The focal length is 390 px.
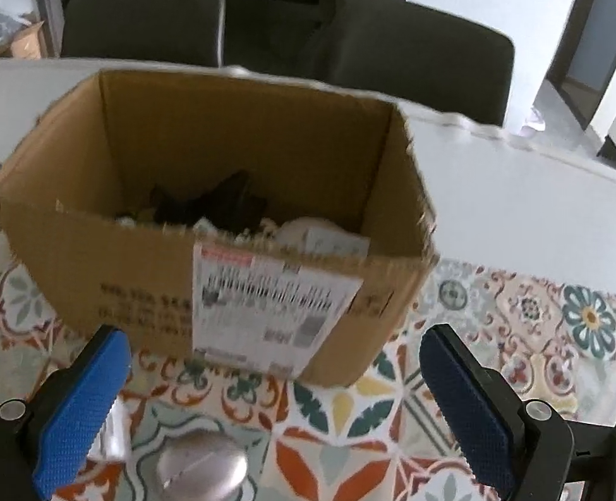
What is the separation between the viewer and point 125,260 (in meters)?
0.179

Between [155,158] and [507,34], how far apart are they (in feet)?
4.565

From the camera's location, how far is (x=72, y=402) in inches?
2.84

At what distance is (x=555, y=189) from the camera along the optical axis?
1.600 feet

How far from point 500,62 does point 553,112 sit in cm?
247.3

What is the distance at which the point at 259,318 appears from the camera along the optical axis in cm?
20.4

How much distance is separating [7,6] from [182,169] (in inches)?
75.91

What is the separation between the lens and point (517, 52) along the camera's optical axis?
1181 mm

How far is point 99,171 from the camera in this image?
0.957 feet

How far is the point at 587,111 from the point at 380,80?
10.154 feet

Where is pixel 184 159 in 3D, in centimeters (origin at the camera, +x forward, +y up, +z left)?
(30.8, 7.6, 10.2)

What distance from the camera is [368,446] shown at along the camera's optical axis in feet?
0.844

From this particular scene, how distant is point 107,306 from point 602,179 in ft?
2.404

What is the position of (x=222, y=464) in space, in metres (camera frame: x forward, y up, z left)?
(0.213, -0.134, 0.050)

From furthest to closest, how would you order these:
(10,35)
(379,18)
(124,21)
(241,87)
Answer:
(10,35) > (379,18) > (124,21) > (241,87)

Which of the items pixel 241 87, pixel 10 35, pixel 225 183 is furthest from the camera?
pixel 10 35

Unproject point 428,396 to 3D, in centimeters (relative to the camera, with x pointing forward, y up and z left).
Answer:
(28.6, -11.7, -9.7)

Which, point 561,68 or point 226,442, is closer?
point 226,442

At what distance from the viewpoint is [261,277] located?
0.572 feet

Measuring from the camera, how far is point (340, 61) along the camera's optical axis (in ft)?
2.279

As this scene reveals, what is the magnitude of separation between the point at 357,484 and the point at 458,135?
47.9 cm

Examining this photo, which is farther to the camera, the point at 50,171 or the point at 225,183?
the point at 225,183

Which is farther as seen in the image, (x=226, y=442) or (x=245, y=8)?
(x=245, y=8)
